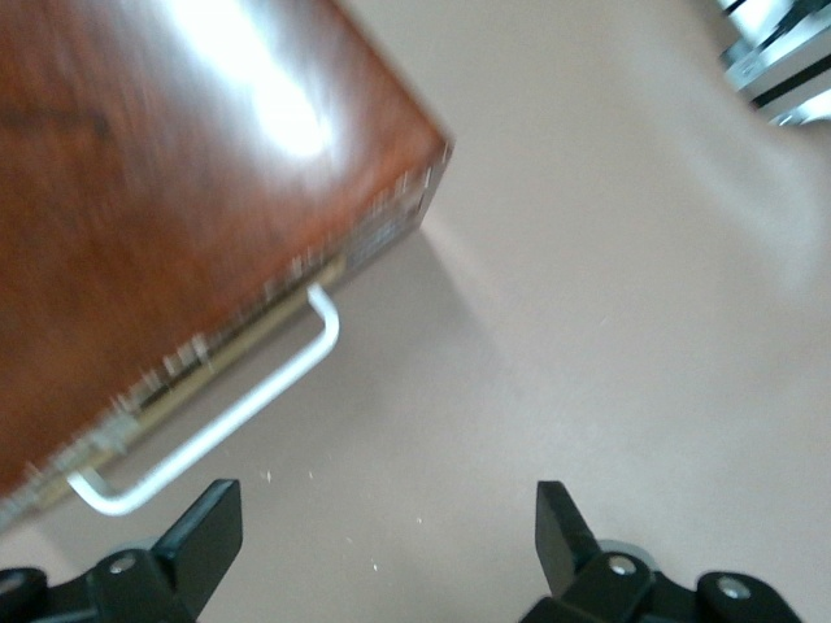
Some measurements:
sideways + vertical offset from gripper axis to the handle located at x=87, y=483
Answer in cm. Shift 16.2 centimetres to the left and 3.2 centimetres down.
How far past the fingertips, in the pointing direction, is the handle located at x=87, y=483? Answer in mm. The handle located at x=87, y=483 is 91 millimetres ahead.
